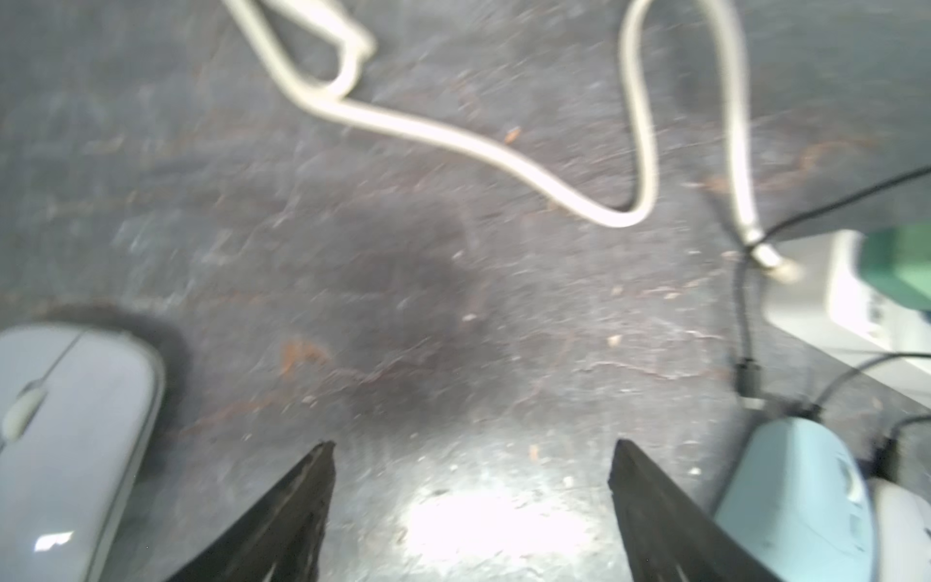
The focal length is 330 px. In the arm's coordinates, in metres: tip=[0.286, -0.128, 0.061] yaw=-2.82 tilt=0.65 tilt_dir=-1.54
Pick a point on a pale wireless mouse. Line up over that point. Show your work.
Pale wireless mouse: pixel (102, 393)
Going straight down, the gripper lands at: (445, 422)
Gap right in the image ~ -0.116 m
Gap up in the image ~ 0.018 m
Image right, in the arm's axes = (cos(yaw), sin(yaw)) = (cos(-2.82), sin(-2.82)) = (-0.949, -0.316)
Image up, in the arm's axes = (-sin(yaw), cos(yaw)) = (0.316, -0.949)
Move = gap right * image right + gap up * image up = -0.116 * (-0.949, -0.316) + 0.018 * (0.316, -0.949) = (0.116, 0.020) m
New position = tip + move = (0.286, -0.128) + (0.116, 0.020) = (0.402, -0.108) m
Distance to move = sqrt(0.116**2 + 0.020**2) = 0.118 m
Already lined up (within 0.02 m)? 0.118 >= 0.02, so no
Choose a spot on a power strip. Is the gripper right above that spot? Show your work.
Power strip: pixel (829, 308)
Going straight down, the gripper lands at: (445, 422)
Gap right in the image ~ 0.186 m
Gap up in the image ~ 0.048 m
Image right, in the arm's axes = (cos(yaw), sin(yaw)) = (cos(-2.82), sin(-2.82)) = (-0.949, -0.316)
Image up, in the arm's axes = (-sin(yaw), cos(yaw)) = (0.316, -0.949)
Move = gap right * image right + gap up * image up = 0.186 * (-0.949, -0.316) + 0.048 * (0.316, -0.949) = (-0.161, -0.104) m
New position = tip + move = (0.286, -0.128) + (-0.161, -0.104) = (0.125, -0.232) m
Distance to move = sqrt((-0.161)**2 + (-0.104)**2) = 0.192 m
Lined up (within 0.02 m)? 0.192 >= 0.02, so no
